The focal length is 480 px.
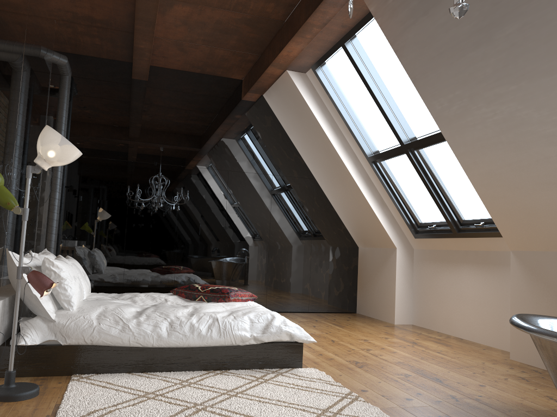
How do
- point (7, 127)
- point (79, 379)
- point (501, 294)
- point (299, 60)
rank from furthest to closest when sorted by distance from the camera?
point (299, 60) > point (501, 294) > point (7, 127) > point (79, 379)

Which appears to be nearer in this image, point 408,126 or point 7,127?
point 7,127

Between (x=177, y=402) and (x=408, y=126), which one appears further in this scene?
(x=408, y=126)

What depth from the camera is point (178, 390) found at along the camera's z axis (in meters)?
2.95

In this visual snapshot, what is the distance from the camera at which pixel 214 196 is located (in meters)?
6.82

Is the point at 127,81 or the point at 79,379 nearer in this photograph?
the point at 79,379

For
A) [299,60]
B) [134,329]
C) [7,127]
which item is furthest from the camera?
[299,60]

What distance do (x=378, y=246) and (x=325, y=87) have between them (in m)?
2.39

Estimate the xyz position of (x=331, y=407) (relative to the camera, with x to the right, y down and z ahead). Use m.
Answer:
(0.30, 1.14, 2.77)

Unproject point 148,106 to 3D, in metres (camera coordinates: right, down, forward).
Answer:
(-1.79, -1.41, 6.63)

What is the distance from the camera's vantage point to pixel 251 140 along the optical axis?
7.04 metres

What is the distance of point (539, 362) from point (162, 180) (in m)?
4.87

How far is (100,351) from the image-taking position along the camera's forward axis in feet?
10.7

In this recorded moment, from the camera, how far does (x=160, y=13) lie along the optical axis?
16.9 feet

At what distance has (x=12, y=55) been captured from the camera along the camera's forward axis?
3.71 meters

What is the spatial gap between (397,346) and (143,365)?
8.53 feet

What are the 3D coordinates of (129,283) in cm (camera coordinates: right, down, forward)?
(-198, 100, 640)

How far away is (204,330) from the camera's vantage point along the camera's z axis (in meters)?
3.49

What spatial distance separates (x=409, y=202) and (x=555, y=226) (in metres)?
2.26

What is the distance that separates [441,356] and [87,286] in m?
3.25

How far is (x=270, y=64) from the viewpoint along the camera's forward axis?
5.67 metres

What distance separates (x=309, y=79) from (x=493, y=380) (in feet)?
13.5

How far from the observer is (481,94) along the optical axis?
3749mm
